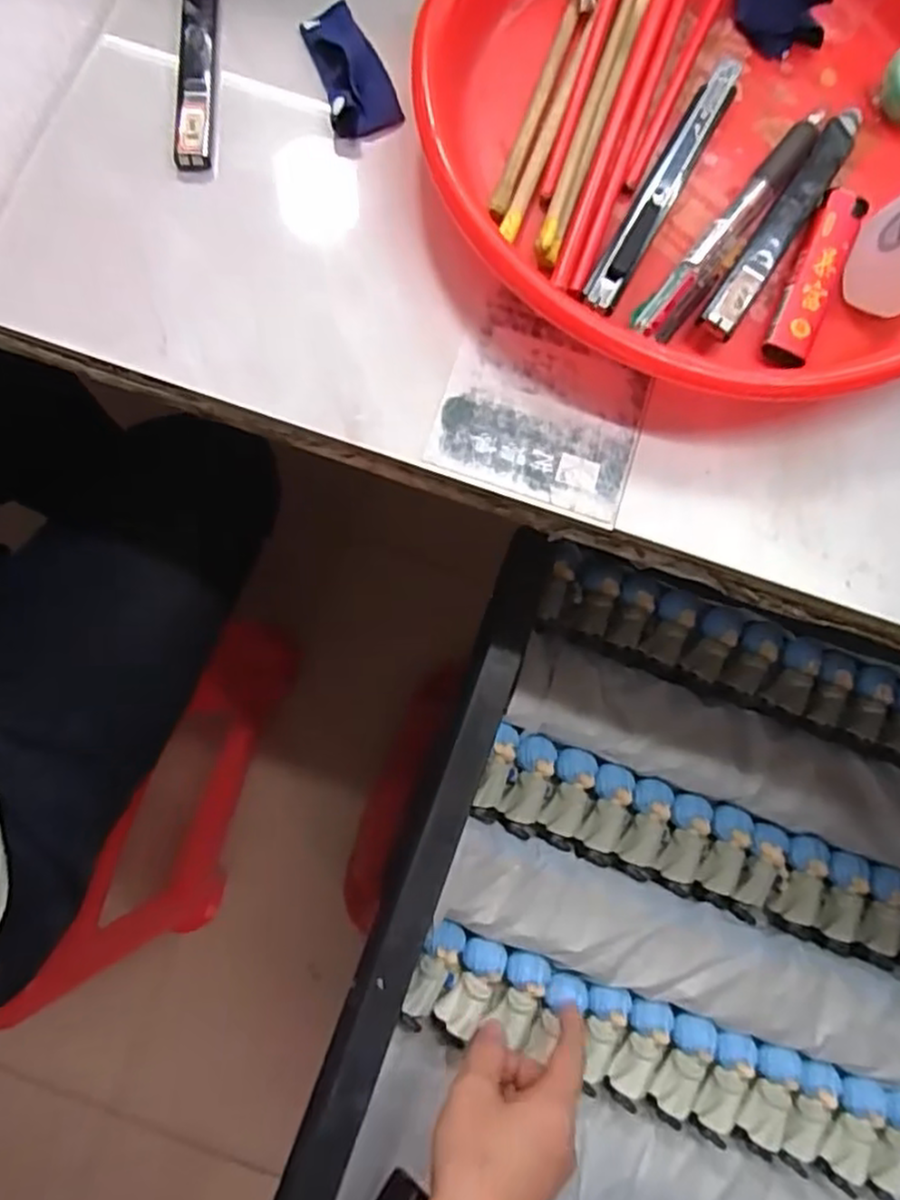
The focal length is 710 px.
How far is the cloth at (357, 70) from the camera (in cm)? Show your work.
Opposite edges: (331, 5), (376, 137)
Physical size parallel to the image plane ≈ 6.1 cm
Apparent size = sqrt((376 - 331)^2 + (137 - 5)^2) = 139 px
Distance from the camera = focal length * physical size / apparent size = 710 * 6.1 / 139 = 31.2 cm
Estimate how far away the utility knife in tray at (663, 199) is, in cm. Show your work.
Opposite edges: (736, 59), (591, 307)
Physical size parallel to the image plane ≈ 12.0 cm
Apparent size = sqrt((736 - 591)^2 + (307 - 59)^2) = 287 px
Distance from the camera = focal length * physical size / apparent size = 710 * 12.0 / 287 = 29.7 cm
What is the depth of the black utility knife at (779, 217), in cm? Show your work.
Opposite edges: (858, 111), (712, 333)
Physical size parallel to the image plane ≈ 11.0 cm
Apparent size = sqrt((858 - 712)^2 + (333 - 111)^2) = 266 px
Distance from the camera = focal length * physical size / apparent size = 710 * 11.0 / 266 = 29.4 cm
